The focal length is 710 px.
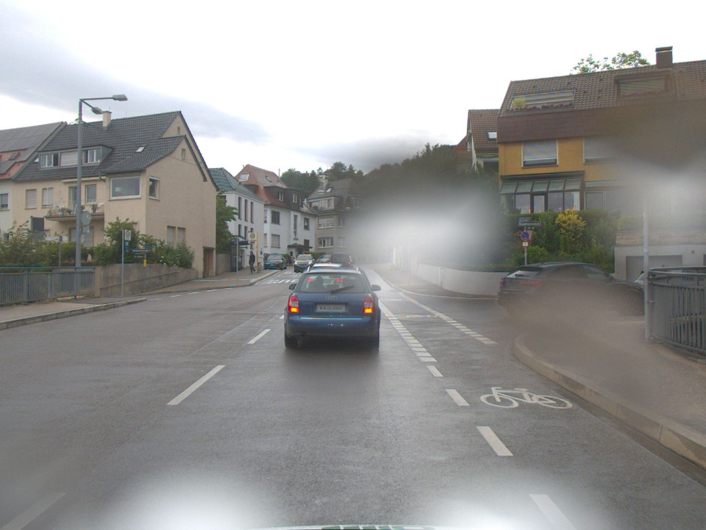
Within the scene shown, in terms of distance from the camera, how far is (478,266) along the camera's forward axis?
3586 centimetres

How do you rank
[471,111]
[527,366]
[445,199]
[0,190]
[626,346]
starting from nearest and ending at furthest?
[527,366], [626,346], [445,199], [0,190], [471,111]

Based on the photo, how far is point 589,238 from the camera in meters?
35.1

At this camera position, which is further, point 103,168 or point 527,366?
point 103,168

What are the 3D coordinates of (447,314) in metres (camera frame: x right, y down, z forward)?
(2.86, 1.43, 21.63)

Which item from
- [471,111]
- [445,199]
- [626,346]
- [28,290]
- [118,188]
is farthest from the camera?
[471,111]

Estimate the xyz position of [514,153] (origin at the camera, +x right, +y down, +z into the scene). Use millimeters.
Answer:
(9164, -6038, 40626)

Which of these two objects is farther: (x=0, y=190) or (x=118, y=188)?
(x=0, y=190)

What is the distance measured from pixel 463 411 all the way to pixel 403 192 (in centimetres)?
4878

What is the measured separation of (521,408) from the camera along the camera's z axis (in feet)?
25.9

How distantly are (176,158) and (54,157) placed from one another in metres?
10.9

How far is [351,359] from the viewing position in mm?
11662

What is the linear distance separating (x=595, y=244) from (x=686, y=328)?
24279 mm

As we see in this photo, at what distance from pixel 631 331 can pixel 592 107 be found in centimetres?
2745

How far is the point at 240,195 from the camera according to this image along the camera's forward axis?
7783cm

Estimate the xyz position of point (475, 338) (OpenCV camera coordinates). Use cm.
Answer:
(258, 148, 1508)

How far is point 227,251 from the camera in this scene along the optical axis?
215ft

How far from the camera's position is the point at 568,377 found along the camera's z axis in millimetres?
9241

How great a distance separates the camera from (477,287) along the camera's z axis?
35366 millimetres

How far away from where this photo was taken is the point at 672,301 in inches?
457

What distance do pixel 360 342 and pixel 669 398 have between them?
5541 mm

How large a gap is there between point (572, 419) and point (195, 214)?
4700 cm

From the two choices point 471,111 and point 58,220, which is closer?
point 58,220
